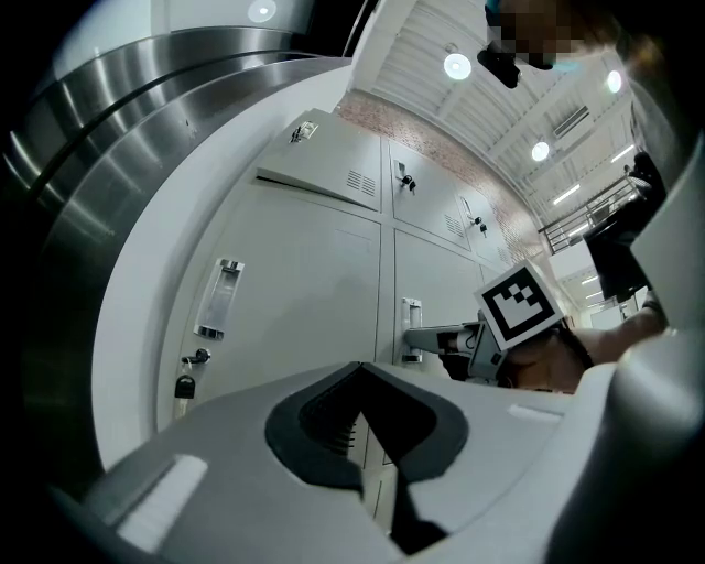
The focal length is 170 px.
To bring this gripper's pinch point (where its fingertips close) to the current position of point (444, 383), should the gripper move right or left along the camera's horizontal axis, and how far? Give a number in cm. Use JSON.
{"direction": "right", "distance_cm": 3.7}

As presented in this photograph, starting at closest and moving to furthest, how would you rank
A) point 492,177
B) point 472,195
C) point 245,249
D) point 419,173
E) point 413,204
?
point 245,249, point 413,204, point 419,173, point 472,195, point 492,177

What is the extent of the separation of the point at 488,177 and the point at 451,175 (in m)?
3.110

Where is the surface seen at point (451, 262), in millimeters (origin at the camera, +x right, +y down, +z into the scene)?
(232, -41, 367)

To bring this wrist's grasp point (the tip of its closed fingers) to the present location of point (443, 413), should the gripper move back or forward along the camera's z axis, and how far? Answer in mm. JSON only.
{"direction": "back", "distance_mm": 62}

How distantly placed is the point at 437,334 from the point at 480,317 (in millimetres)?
57

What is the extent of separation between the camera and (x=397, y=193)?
0.389 metres

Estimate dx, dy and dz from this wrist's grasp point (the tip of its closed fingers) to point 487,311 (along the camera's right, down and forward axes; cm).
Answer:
(12.9, -2.1, 3.4)

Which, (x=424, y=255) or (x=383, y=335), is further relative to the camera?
(x=424, y=255)

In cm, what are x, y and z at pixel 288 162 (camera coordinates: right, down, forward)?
(-13.6, -24.0, 28.6)

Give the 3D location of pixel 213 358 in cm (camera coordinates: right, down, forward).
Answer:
(-17.4, 9.8, 15.7)

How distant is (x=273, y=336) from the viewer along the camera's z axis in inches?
7.66

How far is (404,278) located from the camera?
0.985 feet

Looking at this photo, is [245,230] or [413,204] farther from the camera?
[413,204]

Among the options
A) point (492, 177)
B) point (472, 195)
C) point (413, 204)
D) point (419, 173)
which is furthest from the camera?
point (492, 177)

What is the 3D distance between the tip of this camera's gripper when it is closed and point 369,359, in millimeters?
133

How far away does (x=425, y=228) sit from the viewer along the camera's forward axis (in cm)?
37.7

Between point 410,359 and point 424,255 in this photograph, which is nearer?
point 410,359

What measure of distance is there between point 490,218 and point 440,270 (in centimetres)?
53.4

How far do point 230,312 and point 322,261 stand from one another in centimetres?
14.9

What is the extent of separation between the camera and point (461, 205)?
505 millimetres

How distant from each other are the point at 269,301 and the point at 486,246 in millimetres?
636

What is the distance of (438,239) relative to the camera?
1.248 feet

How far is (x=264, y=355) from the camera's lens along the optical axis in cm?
18.3

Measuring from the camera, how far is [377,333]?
0.804 feet

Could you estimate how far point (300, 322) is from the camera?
0.699 feet

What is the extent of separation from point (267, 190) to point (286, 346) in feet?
0.897
